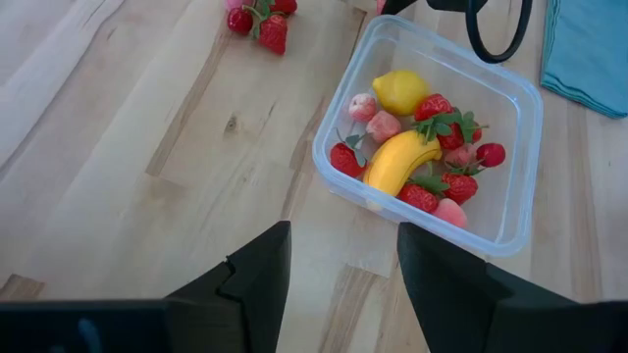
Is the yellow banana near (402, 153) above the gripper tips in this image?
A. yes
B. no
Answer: A. yes
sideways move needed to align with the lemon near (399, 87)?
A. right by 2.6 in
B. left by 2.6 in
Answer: A. right by 2.6 in
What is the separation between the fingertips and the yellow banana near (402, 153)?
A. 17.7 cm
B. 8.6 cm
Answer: A. 17.7 cm
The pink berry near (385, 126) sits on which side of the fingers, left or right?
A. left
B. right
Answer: B. right
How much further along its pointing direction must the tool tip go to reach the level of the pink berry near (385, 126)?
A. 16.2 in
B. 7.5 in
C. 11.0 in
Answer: B. 7.5 in
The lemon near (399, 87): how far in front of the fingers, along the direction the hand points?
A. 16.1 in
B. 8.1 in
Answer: B. 8.1 in
